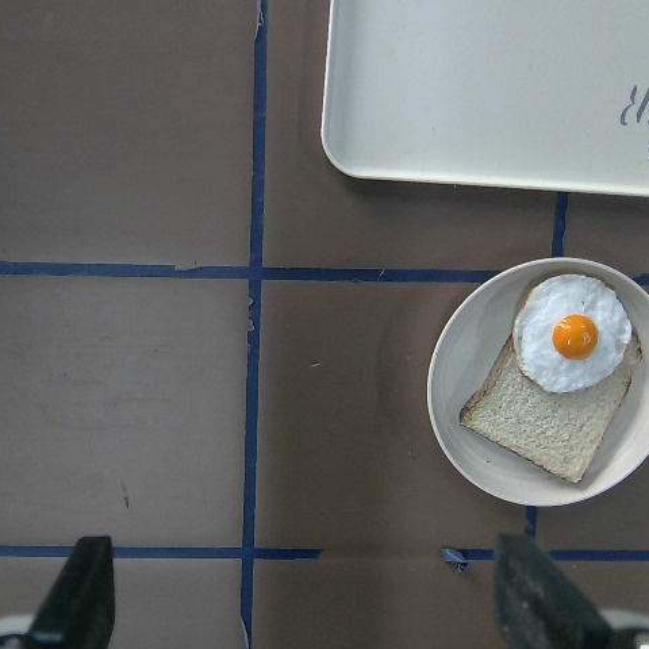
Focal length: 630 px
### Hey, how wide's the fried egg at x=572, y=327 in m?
About 0.088 m across.

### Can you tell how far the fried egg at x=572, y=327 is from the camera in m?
Approximately 0.475 m.

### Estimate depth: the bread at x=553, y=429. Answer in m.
Maybe 0.500 m.

